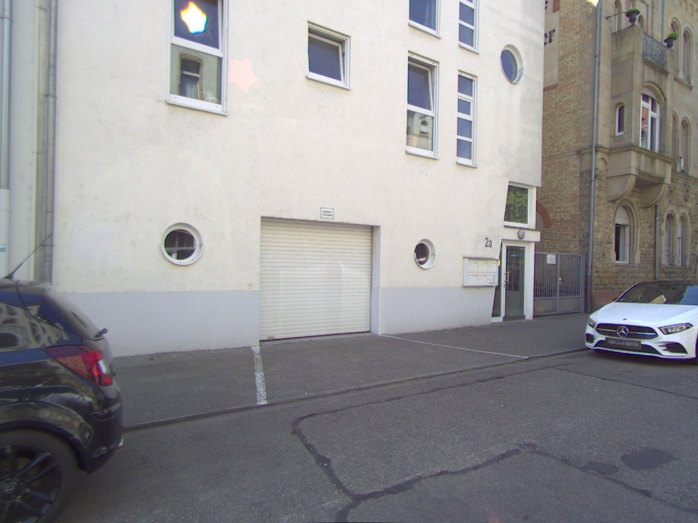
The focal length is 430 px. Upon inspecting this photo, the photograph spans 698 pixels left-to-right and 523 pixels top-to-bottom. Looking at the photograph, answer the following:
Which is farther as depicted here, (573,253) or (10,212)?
(573,253)

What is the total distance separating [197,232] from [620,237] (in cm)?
1558

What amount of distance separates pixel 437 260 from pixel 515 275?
367 cm

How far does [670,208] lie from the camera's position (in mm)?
17494

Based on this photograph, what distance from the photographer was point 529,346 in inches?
326

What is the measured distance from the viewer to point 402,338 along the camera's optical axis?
354 inches

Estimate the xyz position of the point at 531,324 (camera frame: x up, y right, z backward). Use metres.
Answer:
(-1.56, 4.66, -10.89)

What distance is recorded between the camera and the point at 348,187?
889 cm

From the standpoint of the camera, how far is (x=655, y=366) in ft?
22.2

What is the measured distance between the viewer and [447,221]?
10465 millimetres

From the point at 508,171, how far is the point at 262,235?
280 inches

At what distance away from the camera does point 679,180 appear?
1798 cm

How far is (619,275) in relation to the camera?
50.0 feet

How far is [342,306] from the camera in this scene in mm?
9250

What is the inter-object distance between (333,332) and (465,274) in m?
3.77

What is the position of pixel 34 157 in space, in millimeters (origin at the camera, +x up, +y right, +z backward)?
(1395, -4412, -6134)

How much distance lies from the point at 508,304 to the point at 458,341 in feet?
16.4

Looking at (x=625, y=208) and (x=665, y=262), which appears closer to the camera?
(x=625, y=208)

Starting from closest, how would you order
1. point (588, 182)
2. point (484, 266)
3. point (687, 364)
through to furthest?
point (687, 364), point (484, 266), point (588, 182)

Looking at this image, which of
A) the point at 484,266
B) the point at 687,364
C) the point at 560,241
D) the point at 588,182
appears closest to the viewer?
the point at 687,364

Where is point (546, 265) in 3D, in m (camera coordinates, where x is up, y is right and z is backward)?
(-0.12, 7.14, -15.35)

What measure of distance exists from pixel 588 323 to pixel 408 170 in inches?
189
